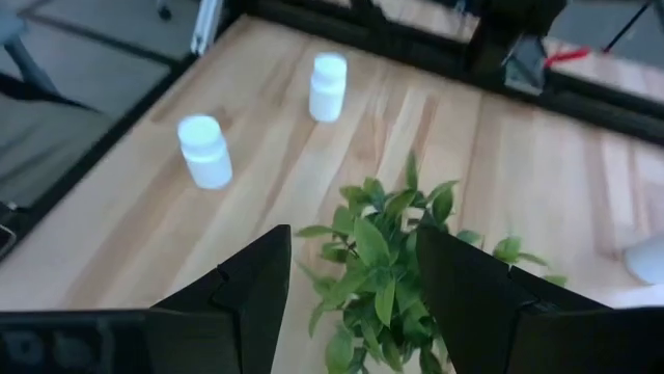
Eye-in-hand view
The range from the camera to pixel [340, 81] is 37.1 centimeters.
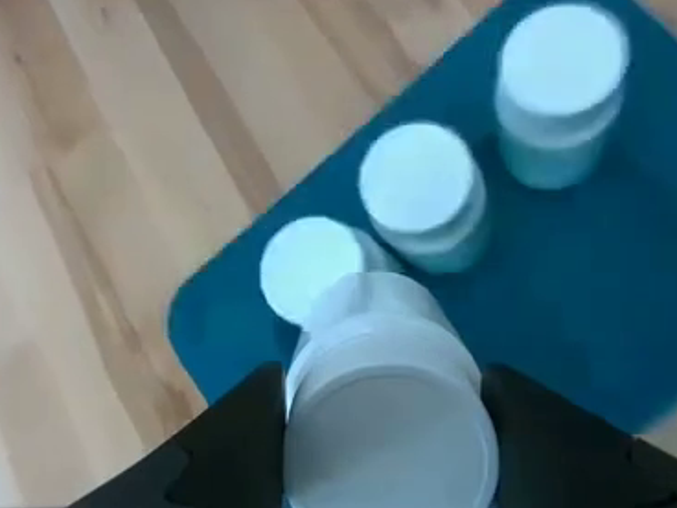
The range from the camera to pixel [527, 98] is 18.2 centimeters.
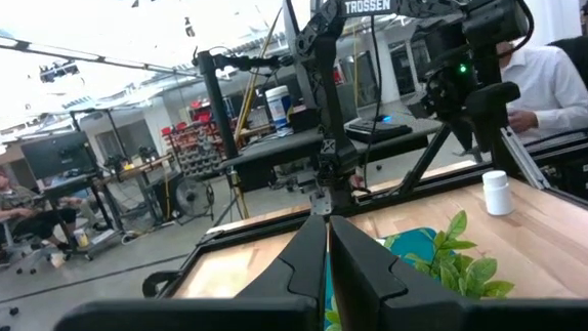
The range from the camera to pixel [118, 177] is 389.1 centimeters.
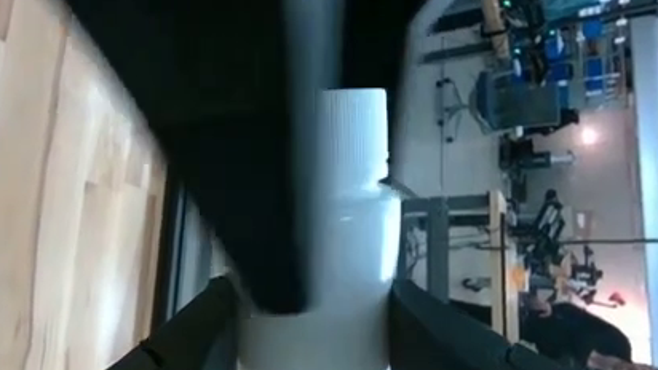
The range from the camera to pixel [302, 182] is 7.7 centimeters.
